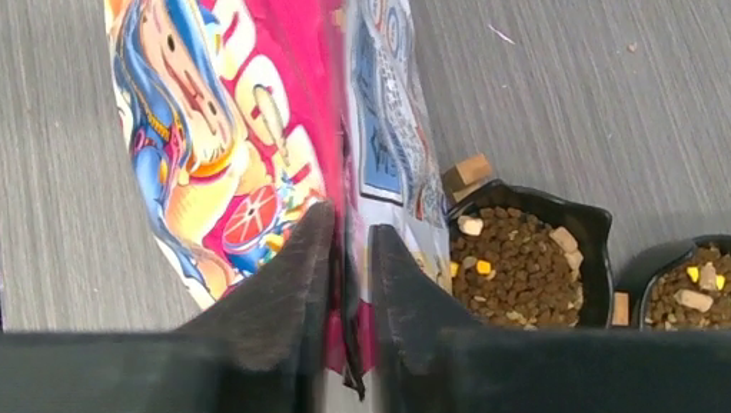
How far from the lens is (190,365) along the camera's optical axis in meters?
0.040

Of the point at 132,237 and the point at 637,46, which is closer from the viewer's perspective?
the point at 132,237

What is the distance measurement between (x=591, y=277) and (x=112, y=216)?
1.043 feet

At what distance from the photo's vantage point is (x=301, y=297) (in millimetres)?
96

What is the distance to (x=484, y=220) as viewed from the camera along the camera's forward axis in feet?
1.342

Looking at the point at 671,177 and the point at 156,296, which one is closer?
the point at 156,296

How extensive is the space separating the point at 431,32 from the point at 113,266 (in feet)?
0.917

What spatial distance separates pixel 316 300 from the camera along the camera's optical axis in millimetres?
99

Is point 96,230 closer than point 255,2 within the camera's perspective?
No

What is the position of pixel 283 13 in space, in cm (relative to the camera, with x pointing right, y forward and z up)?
(-1.9, 14.4, 4.6)

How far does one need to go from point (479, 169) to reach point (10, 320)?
0.315 m

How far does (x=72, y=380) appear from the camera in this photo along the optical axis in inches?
1.32

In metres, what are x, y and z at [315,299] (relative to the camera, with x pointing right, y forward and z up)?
(-0.008, 0.098, -0.014)

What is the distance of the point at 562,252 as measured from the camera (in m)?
0.410

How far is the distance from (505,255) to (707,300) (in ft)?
0.450

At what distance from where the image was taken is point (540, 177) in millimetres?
454

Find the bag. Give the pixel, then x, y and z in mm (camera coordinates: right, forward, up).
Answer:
(231, 90), at (-37, 169, 32)

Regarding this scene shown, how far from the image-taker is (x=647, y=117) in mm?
472
